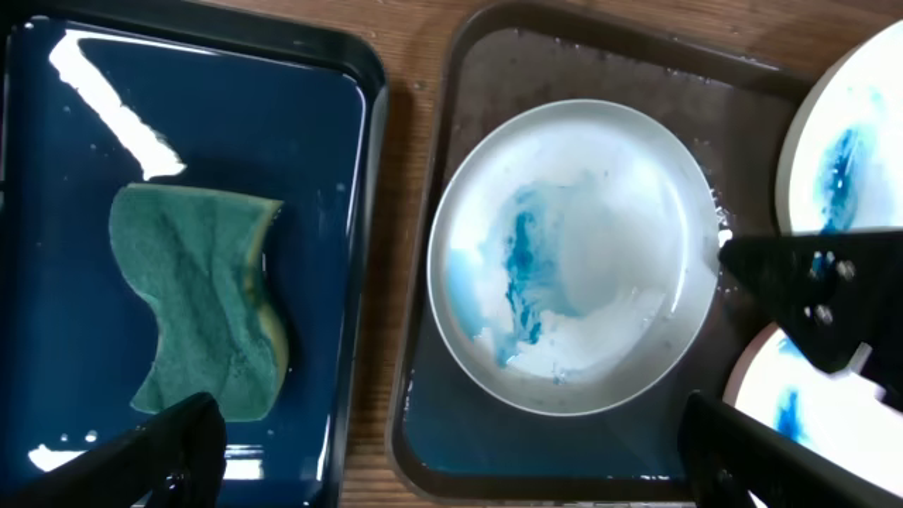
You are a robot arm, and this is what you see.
Along the camera's viewing axis, the dark tray at (538, 54) is 0.27 metres out.
In the gripper's frame, the dark tray at (538, 54) sits relative to its pointing line, up or down, at 0.06 metres up.
To bring the tool in line with the plate at (572, 265), nudge it right.
To be level with the green sponge at (186, 232), the gripper must still advance 0.12 metres.
The lateral move that lines the hand up with the dark tray at (538, 54) is 0.05 metres right.
In the gripper's forward direction, the gap from the tips to the plate at (572, 265) measures 0.18 metres.
The lateral offset of the green sponge at (186, 232) from the gripper fingertips is 0.12 metres left.
